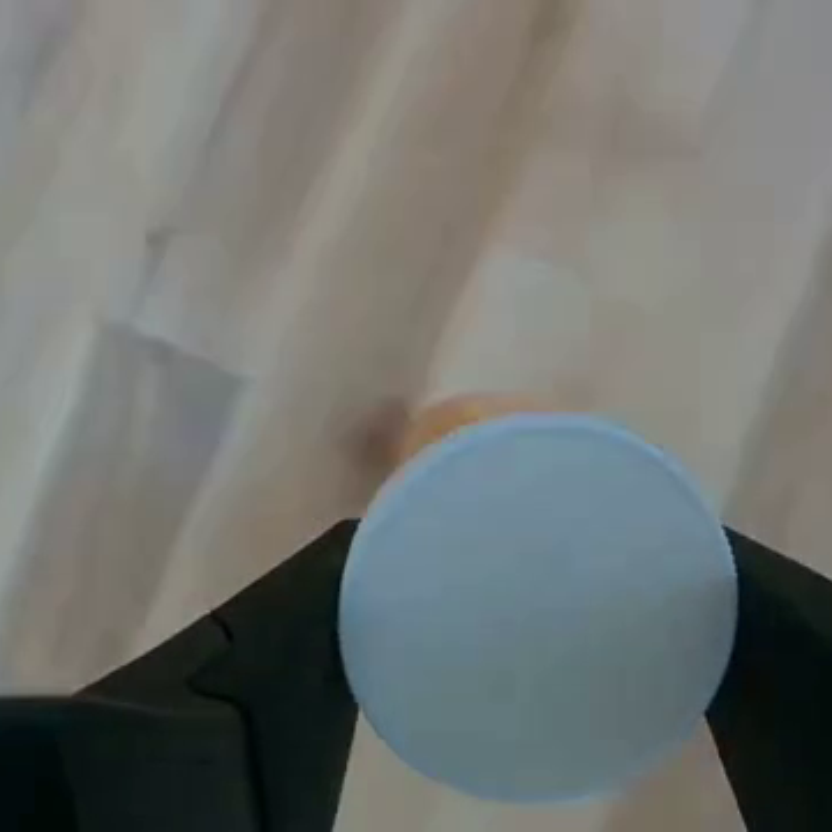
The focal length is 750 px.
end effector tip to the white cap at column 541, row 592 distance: 3 cm
